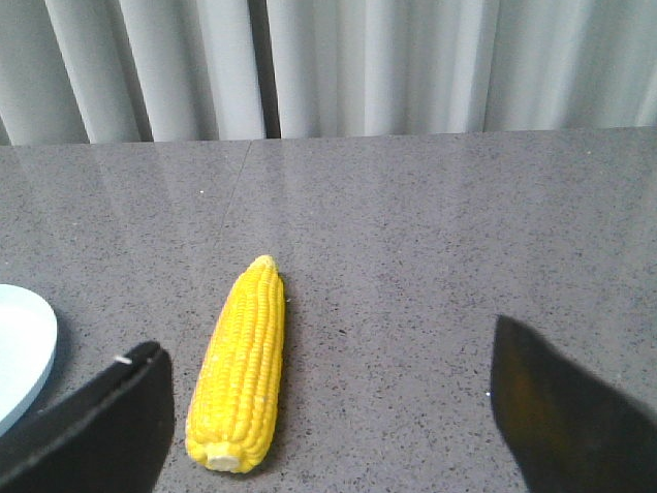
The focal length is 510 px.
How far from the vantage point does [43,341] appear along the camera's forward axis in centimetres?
37.6

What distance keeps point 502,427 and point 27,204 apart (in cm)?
59.4

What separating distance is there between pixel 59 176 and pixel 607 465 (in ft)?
2.183

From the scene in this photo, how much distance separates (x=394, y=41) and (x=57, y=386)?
1.667 feet

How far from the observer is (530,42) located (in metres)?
0.622

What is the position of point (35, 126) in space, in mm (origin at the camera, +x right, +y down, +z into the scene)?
(-399, -163, 693)

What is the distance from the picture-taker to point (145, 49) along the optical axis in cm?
62.7

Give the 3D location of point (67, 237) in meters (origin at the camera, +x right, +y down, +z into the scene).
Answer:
(-0.261, -0.009, 0.511)

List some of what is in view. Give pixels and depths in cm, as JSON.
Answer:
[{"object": "corn", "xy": [243, 362], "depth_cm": 31.1}]

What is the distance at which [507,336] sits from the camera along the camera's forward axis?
0.110 meters

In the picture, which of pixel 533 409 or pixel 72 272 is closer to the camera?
pixel 533 409

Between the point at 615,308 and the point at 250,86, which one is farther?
the point at 250,86

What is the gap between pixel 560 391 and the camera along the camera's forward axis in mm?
88

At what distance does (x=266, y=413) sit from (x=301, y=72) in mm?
471

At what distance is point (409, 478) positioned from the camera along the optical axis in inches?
11.69

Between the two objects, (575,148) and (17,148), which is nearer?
(575,148)

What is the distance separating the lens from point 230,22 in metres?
0.600

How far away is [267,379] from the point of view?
0.310 m
